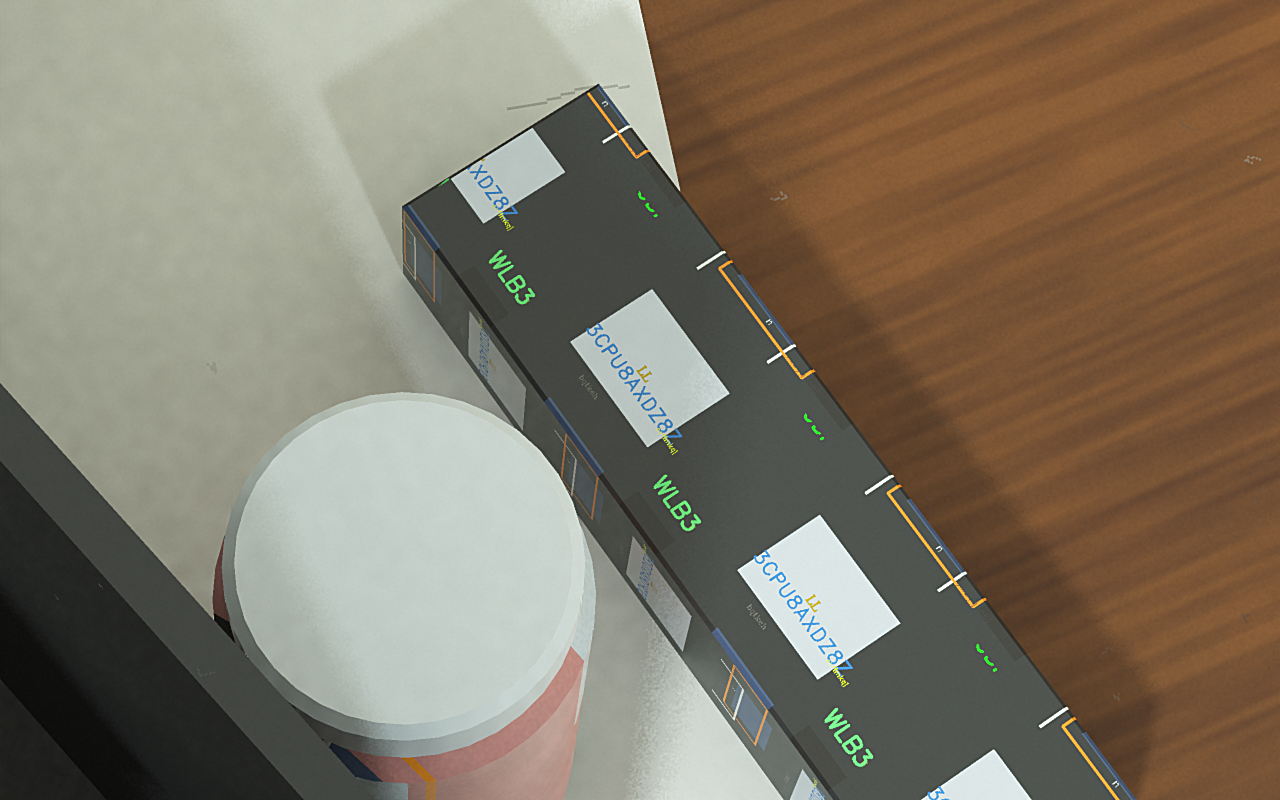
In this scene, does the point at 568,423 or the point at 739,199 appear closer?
the point at 568,423

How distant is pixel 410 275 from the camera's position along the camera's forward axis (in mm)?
704

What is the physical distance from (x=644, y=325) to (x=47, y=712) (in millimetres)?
127

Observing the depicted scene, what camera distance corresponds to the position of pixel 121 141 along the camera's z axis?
28.19 inches

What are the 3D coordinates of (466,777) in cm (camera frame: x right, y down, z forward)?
(-2.7, 5.9, 57.5)

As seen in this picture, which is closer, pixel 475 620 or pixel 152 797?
pixel 475 620

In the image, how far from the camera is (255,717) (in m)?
0.455

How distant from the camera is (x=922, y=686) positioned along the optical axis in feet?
2.137

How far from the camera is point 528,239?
67.5 centimetres

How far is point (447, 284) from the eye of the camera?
0.680 m

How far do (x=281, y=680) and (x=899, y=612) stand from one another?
142 mm

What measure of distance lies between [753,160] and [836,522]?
0.095 metres

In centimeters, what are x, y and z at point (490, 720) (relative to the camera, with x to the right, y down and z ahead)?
(-2.3, 4.9, 55.7)

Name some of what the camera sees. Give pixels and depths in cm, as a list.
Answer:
- jar (416, 597): 56.0 cm

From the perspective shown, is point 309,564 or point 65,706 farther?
point 65,706

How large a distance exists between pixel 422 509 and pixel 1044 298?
0.194 metres

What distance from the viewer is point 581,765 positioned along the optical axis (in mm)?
681

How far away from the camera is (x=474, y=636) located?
0.558 meters
